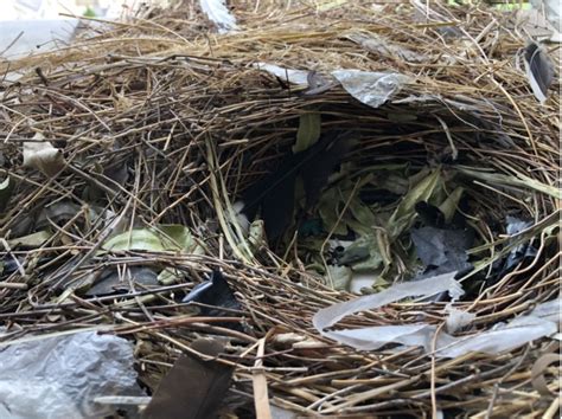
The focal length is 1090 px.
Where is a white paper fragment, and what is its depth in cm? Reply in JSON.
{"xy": [370, 85], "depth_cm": 40.8}
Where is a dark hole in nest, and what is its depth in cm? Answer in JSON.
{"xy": [374, 191], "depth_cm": 44.7}
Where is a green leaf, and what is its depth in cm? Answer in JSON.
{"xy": [155, 239], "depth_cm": 37.3}
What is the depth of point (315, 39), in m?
0.47
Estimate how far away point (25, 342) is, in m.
0.33
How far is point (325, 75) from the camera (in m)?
0.42
